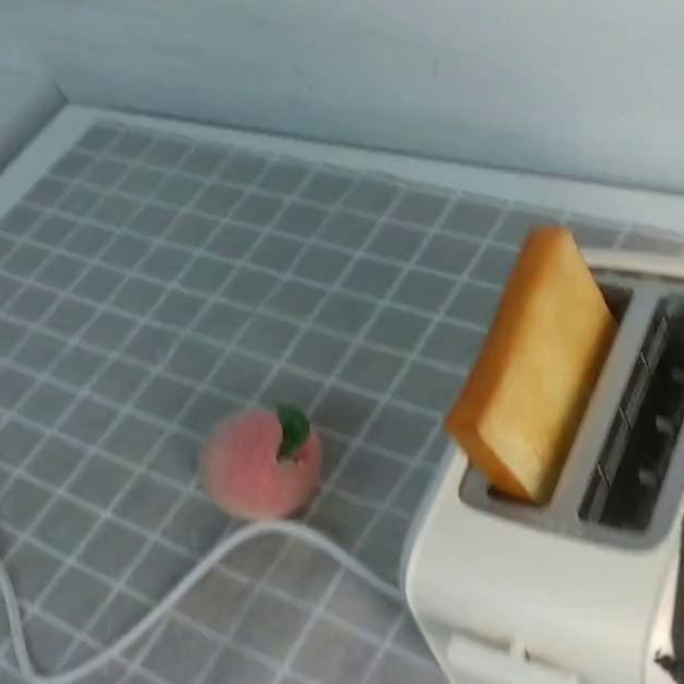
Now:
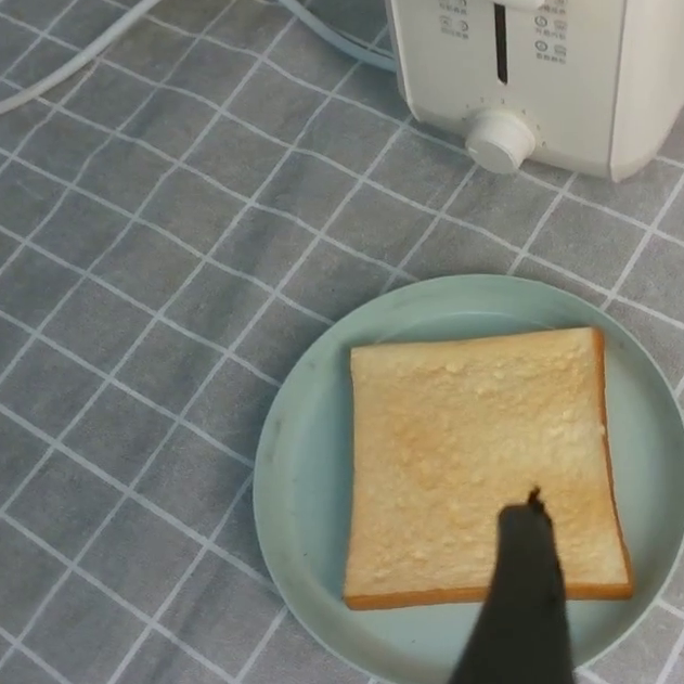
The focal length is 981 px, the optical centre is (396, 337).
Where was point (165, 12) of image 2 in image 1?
[227, 557]
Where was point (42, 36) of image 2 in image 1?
[118, 587]
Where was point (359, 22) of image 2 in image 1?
hidden
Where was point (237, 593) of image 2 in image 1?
out of view
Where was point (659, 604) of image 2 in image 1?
out of view
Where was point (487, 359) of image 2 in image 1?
out of view
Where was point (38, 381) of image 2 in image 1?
out of view
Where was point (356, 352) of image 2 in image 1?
out of view
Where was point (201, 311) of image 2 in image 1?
out of view
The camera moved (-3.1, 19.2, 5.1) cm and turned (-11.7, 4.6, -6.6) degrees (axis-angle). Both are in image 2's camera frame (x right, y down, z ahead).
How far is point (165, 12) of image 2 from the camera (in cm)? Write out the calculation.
Same point in image 1: (227, 557)
Lens distortion: small
Without the rotation = (227, 557) rotated by (11.7, -4.6, 6.6) degrees = (137, 330)
Shift in y = 330 - 12 = 318 px
Pixels from centre = 330 - 337 = -7 px
Depth = (focal length * move down - pixels from centre * move ahead) / shift = (981 * 19.2 - (-7) * 5.1) / 318 = (18835.2 - (-35.7)) / 318 = 18870.9 / 318 = 59.3 cm
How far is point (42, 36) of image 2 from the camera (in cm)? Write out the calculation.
Same point in image 1: (118, 587)
Lens distortion: small
Without the rotation = (118, 587) rotated by (11.7, -4.6, 6.6) degrees = (24, 348)
Shift in y = 348 - 36 = 312 px
Pixels from centre = 348 - 337 = 11 px
Depth = (focal length * move down - pixels from centre * move ahead) / shift = (981 * 19.2 - 11 * 5.1) / 312 = (18835.2 - 56.1) / 312 = 18779.1 / 312 = 60.2 cm
